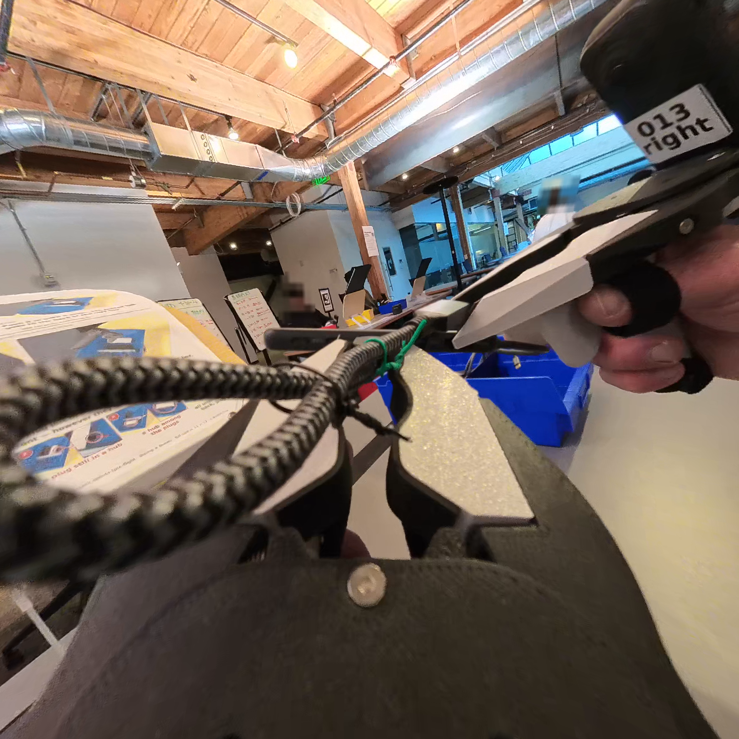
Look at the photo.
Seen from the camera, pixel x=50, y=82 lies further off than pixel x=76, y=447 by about 242.7 centimeters.
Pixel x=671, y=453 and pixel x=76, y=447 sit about 56.7 centimeters from each other.
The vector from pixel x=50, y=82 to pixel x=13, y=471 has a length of 452.9 centimeters.
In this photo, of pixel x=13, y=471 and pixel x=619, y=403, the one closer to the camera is pixel x=13, y=471.
